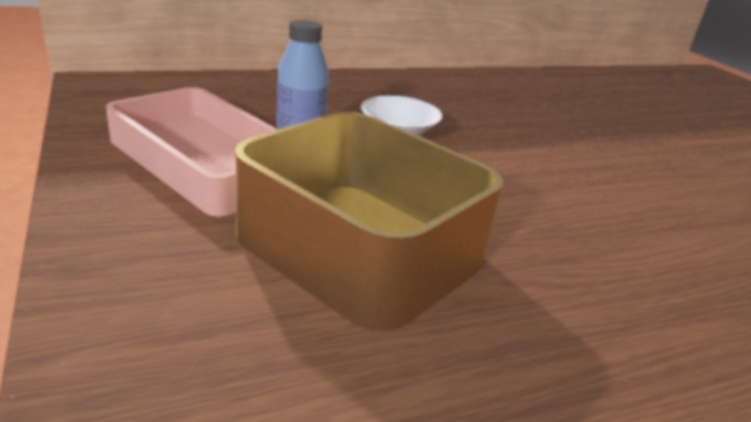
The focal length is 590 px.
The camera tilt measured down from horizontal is 30°.
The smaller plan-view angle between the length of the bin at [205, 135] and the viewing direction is 50°.
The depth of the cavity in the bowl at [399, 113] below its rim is 32 mm.
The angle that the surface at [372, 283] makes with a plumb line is 0°.
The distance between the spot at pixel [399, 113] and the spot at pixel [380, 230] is 352 mm.
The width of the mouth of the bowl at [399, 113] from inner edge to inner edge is 83 mm.
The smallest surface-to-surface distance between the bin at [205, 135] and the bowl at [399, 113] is 108 mm.
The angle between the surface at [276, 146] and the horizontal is 90°.
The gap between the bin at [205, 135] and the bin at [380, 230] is 15 mm.
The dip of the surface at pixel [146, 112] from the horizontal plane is 90°.
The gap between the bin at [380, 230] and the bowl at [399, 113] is 91 mm.
